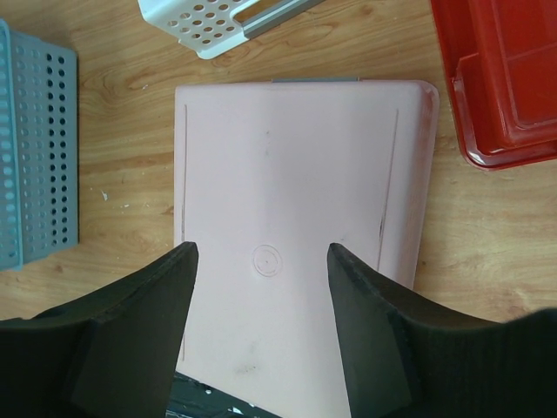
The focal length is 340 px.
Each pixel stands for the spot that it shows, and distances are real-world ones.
line length the spot at column 369, row 336 to the spot at column 443, row 21: 26.6 cm
point-to-point distance the upturned pink basket at pixel column 296, row 174–the spot at column 194, row 362: 20.1 cm
lens-to-red bin at pixel column 509, row 78 distance: 18.5 cm
which farther the spot at column 79, row 219 or the spot at column 328, row 302: the spot at column 79, row 219
the upturned pink basket at pixel column 296, row 174 distance from lens: 24.1 cm
nearer to lens (the spot at column 443, row 21 / the spot at column 369, row 336): the spot at column 369, row 336
distance camera to the spot at column 252, row 182: 25.7 cm
range to the spot at column 259, row 359: 27.8 cm
